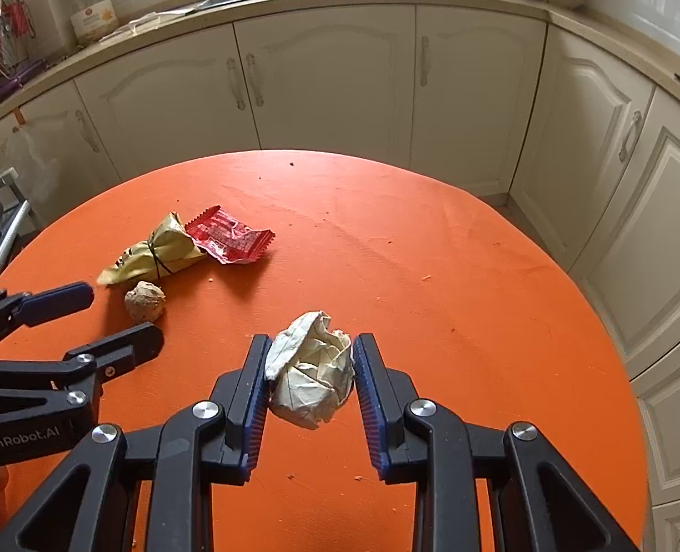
Prompt: Please verify whether the lens is less than 25 centimeters from pixel (498, 279).
Response: Yes

Prompt: Give me the range from the camera to the crumpled white paper seen at (313, 369).
Response: 10.4 centimeters

Prompt: So how far away from us is pixel (233, 144) in this picture?
Response: 75.2 centimeters

Prompt: What distance separates pixel (250, 532) from the camera?
Response: 11.2 centimeters

Prompt: Which one is less deep in the scene, pixel (204, 364) or pixel (344, 198)?
Response: Pixel (204, 364)

Prompt: Does pixel (244, 291) lie beyond 30 centimeters of the camera?
Response: No

Prompt: Estimate depth: pixel (434, 6).
Response: 55.1 centimeters

